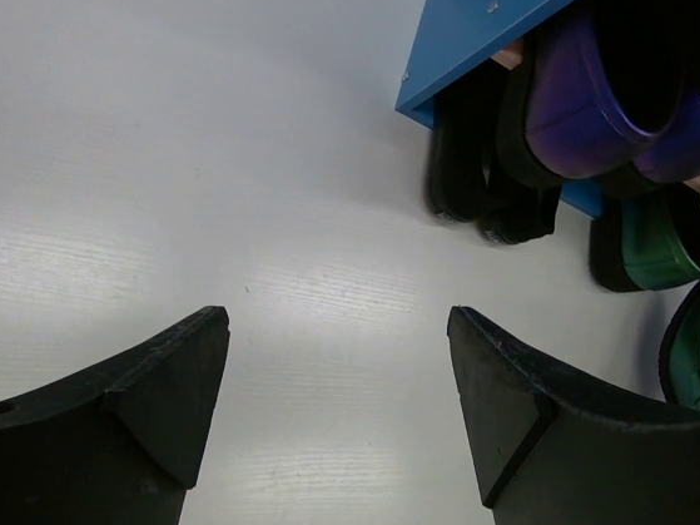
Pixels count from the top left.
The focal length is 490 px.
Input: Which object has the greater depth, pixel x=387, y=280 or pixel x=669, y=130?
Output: pixel x=387, y=280
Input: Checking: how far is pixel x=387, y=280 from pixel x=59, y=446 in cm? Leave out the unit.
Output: 40.9
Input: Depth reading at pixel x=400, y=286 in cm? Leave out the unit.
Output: 47.4
